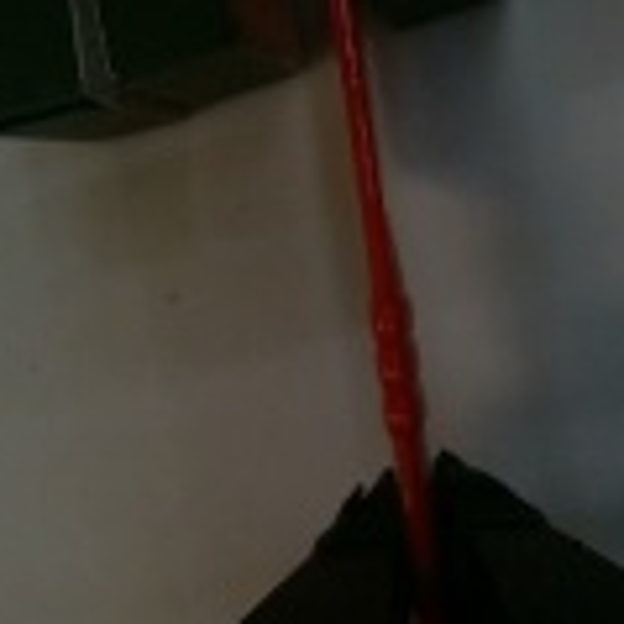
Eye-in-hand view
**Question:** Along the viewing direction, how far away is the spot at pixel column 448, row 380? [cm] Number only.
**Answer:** 16.0

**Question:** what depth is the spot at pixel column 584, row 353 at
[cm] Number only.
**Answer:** 15.2

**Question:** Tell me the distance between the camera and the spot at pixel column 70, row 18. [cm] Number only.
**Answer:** 13.8

